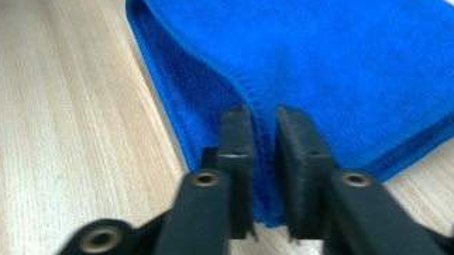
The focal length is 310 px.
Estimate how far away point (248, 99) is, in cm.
11.5
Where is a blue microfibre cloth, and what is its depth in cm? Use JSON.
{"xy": [293, 24], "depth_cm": 16.9}
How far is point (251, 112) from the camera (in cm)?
10.9
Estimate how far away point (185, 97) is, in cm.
15.3
